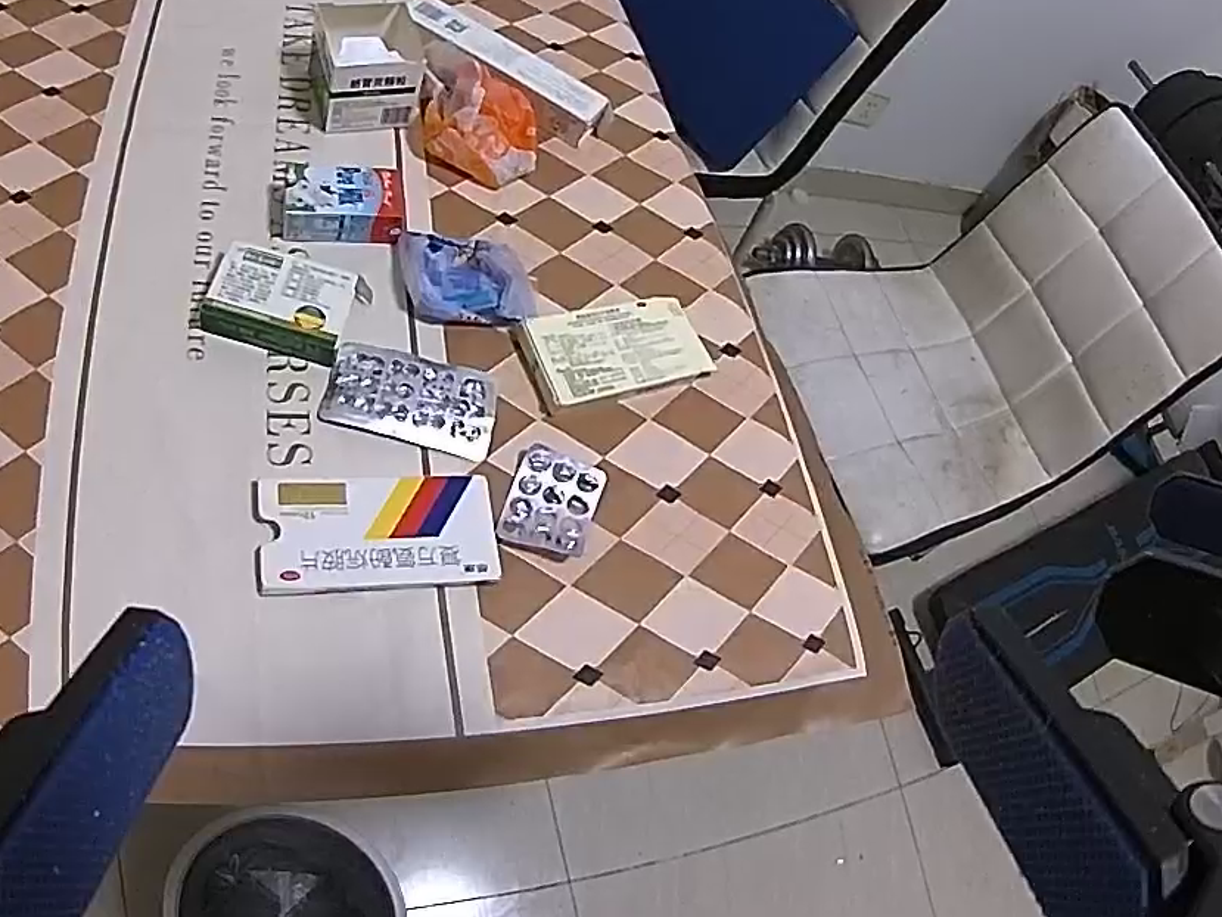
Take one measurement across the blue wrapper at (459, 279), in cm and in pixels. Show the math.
Physical span ~ 9.9 cm
Opposite edges: (394, 277), (530, 282)
Span in the image = sqrt((530 - 394)**2 + (282 - 277)**2) = 136 px
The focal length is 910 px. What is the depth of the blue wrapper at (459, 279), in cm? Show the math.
Distance = focal length * physical span / span in the image = 910 * 9.9 / 136 = 66.2 cm
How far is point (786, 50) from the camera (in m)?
1.217
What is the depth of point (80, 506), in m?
0.481
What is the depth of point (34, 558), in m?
0.453
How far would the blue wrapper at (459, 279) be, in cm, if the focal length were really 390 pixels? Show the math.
Distance = focal length * physical span / span in the image = 390 * 9.9 / 136 = 28.4 cm
